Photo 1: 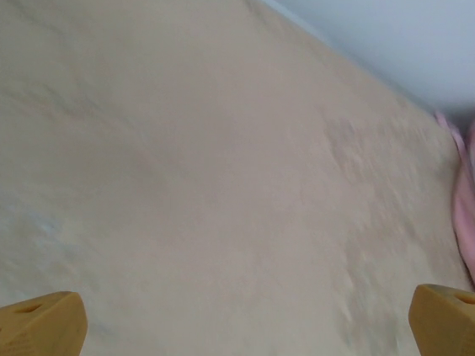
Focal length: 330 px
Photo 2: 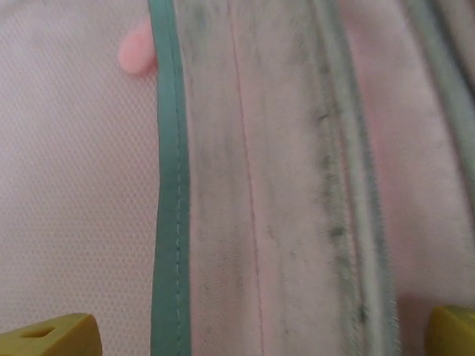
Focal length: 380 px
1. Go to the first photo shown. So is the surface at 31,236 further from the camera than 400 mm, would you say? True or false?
False.
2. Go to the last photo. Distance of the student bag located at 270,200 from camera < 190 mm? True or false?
True.
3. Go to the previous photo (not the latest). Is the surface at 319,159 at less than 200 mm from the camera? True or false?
False.
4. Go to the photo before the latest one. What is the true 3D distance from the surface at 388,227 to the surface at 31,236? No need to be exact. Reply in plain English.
I get 361 mm.
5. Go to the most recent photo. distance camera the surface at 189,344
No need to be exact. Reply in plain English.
It's about 112 mm away.
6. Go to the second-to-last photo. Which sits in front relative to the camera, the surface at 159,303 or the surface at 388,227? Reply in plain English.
The surface at 159,303 is the nearer one.
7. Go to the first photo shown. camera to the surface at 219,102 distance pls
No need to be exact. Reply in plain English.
That's 331 mm.
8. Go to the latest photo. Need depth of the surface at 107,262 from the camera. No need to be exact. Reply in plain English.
The camera is 131 mm from the surface at 107,262.
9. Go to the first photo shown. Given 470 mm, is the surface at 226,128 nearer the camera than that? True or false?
True.
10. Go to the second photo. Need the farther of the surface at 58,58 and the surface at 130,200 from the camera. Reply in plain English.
That would be the surface at 58,58.
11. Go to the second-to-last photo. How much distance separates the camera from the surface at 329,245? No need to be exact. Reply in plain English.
About 333 mm from the camera.
